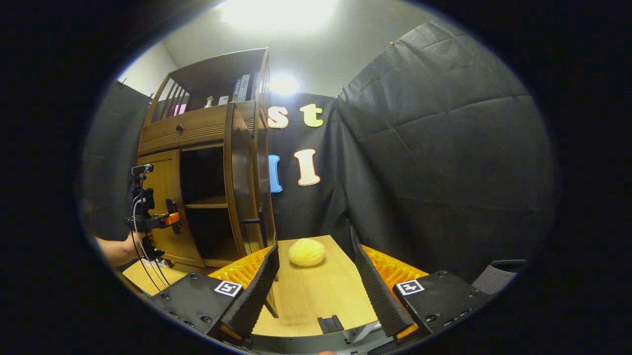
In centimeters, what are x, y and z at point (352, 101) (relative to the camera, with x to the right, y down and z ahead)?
(27.4, -70.6, 107.8)

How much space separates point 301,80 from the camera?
1.329m

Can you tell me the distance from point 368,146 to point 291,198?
741mm

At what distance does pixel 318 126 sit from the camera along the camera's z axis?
135.2cm

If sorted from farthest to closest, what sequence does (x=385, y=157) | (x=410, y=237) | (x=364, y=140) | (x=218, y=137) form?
(x=364, y=140) > (x=385, y=157) > (x=410, y=237) > (x=218, y=137)

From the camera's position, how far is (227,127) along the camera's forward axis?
0.618 ft

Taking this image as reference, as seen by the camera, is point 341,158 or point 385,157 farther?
point 341,158

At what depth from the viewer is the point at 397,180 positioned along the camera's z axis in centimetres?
69.8

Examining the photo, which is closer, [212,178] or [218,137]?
[218,137]

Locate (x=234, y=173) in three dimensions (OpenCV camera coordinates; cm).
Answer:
(-11.9, -1.2, 20.6)

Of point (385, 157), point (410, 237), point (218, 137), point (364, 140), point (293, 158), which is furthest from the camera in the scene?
point (293, 158)

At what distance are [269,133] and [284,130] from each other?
136 millimetres

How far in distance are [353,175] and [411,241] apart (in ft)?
2.104

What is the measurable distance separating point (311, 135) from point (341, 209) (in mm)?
759

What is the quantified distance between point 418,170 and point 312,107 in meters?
1.193

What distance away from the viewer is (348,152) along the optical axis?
1163 millimetres

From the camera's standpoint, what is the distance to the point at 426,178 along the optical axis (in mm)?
516

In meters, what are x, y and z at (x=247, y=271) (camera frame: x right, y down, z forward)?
(-0.050, 0.074, 0.088)

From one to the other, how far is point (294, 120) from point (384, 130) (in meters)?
0.838

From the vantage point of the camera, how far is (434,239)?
1.522 ft

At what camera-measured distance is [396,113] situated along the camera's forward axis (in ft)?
2.090

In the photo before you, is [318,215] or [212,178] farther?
[318,215]

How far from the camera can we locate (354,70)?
1.160 meters
